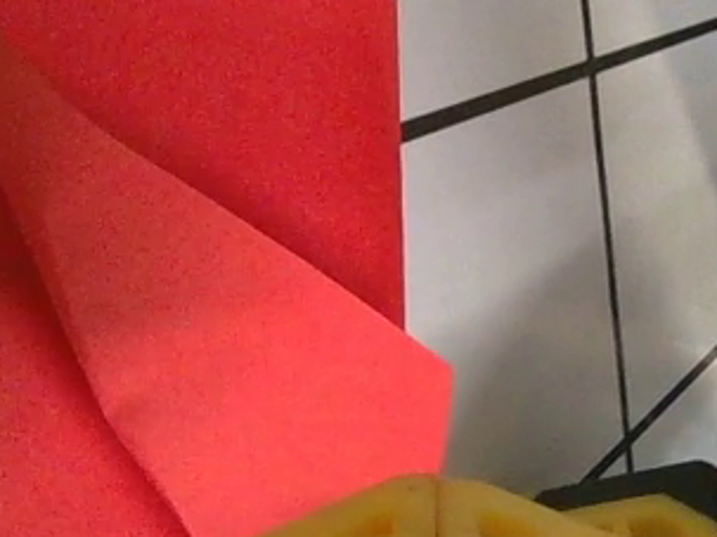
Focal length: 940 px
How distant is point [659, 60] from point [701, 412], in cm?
11.1 centimeters
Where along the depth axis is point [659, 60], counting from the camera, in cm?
24.7 centimeters
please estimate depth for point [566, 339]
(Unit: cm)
22.2 centimeters
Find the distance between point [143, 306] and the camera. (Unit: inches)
5.2 inches
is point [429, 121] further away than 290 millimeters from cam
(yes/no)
No
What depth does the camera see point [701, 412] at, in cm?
28.6 centimeters
